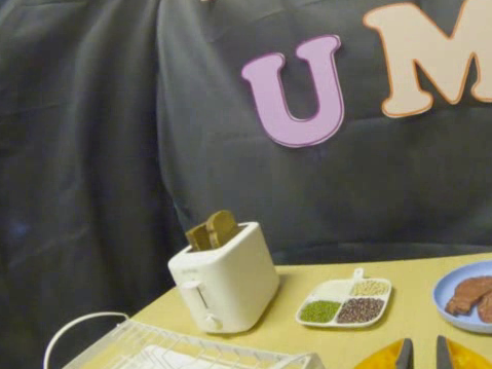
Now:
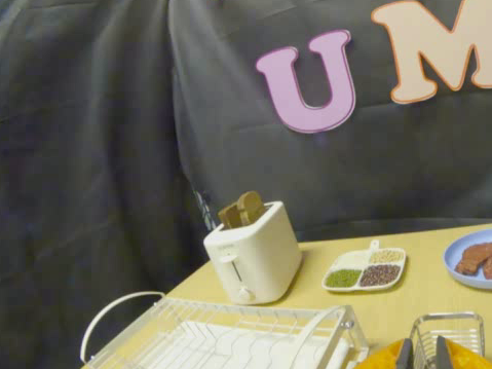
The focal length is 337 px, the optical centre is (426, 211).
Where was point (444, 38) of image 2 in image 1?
[442, 45]
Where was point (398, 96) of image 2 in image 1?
[389, 108]
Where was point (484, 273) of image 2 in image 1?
[478, 314]
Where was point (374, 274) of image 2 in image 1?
[354, 309]
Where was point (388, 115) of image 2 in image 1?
[380, 130]
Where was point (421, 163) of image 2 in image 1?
[413, 184]
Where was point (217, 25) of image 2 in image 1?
[205, 28]
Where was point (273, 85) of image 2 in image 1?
[258, 94]
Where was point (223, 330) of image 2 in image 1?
[185, 361]
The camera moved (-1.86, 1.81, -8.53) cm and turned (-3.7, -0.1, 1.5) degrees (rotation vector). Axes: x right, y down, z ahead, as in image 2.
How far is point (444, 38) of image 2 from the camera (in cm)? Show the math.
Same point in image 1: (442, 45)
Lens distortion: too large to triangulate
Estimated depth ≈ 73.5 cm
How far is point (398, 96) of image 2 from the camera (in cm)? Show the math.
Same point in image 1: (389, 108)
Lens distortion: too large to triangulate
Estimated depth ≈ 80.9 cm
